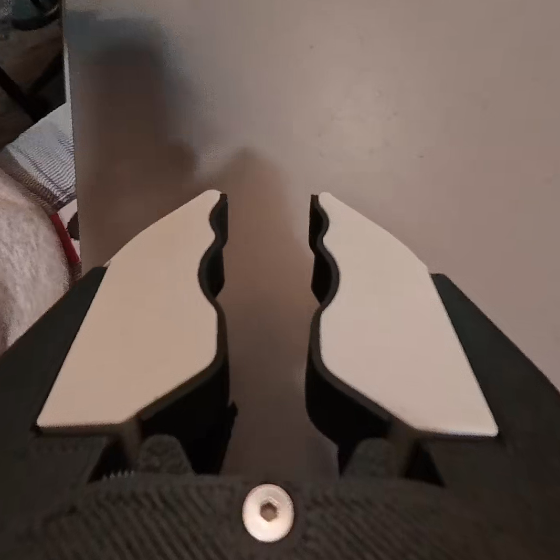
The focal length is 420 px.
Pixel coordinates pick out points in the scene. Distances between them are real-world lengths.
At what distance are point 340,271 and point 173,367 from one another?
0.138 ft

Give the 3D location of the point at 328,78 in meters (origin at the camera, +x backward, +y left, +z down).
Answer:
(-0.225, -0.028, -0.114)

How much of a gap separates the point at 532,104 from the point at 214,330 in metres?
0.203

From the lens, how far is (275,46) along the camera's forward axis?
24.1cm

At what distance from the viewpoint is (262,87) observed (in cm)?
22.9

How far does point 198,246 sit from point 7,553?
0.064 meters

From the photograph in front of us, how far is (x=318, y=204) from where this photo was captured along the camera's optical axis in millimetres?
120

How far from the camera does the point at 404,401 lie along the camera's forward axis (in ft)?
0.236

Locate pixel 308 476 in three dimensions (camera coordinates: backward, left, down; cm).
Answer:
(-15.8, -1.0, 6.6)

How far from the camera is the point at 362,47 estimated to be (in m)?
0.230

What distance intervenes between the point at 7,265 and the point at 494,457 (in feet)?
0.815

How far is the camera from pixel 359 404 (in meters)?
0.072

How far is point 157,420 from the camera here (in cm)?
6.9

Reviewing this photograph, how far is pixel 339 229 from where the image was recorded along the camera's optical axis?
0.110m

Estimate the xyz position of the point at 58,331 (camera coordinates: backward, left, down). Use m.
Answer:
(-0.080, 0.041, 0.009)

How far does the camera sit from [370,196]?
0.637 feet
